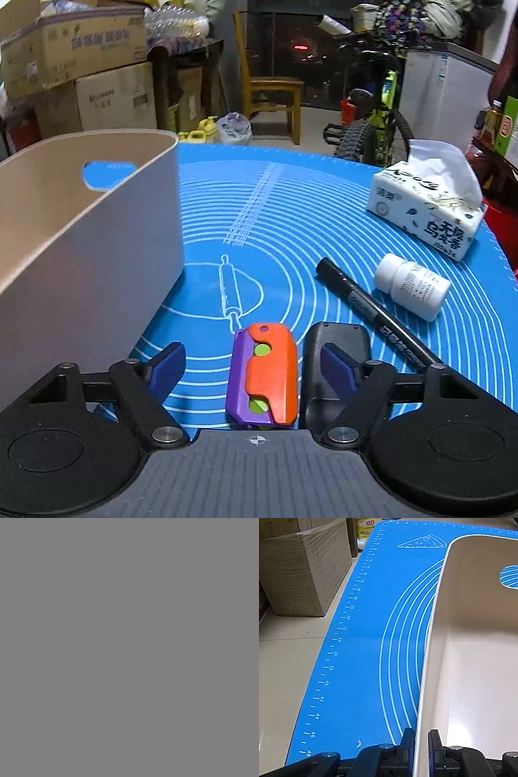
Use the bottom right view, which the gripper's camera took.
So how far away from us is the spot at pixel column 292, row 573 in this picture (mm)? 883 mm
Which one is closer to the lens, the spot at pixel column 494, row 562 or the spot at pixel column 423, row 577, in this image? the spot at pixel column 494, row 562
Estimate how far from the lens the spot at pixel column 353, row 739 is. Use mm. 235 mm
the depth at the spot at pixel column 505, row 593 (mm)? 274 mm
